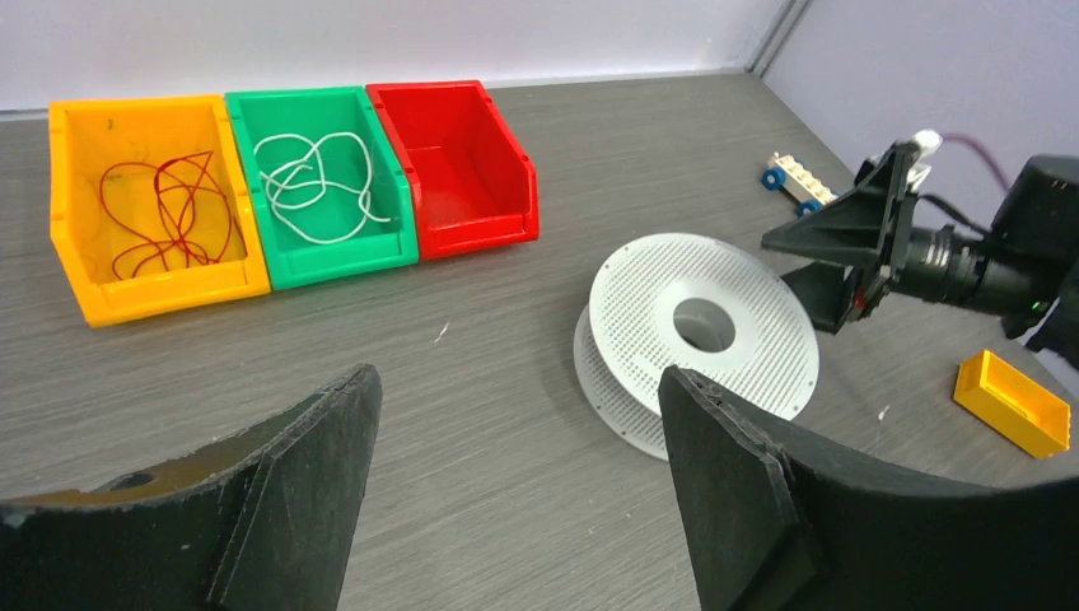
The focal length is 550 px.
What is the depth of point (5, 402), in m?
0.365
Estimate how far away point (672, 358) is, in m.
0.442
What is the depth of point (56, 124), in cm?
40.6
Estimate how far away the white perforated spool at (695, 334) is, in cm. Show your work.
Physical size ≈ 20.7 cm
Opposite edges: (576, 374), (798, 301)
Size in the image = √((798 - 576)² + (374 - 301)²) = 234 px
Depth = focal length × physical size / size in the image = 550 × 20.7 / 234 = 48.7 cm
